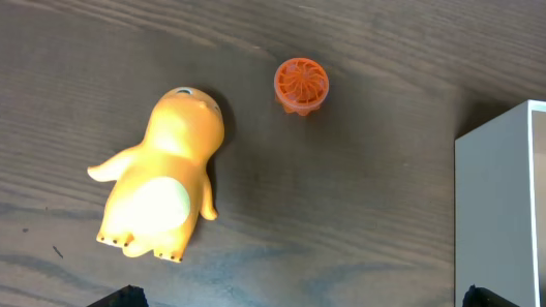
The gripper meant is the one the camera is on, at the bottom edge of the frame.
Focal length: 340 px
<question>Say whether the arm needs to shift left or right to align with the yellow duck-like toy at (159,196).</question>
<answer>left</answer>
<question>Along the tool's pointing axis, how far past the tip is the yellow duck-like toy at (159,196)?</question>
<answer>14.2 centimeters</answer>
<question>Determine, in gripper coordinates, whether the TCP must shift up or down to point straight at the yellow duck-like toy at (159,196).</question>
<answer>down</answer>
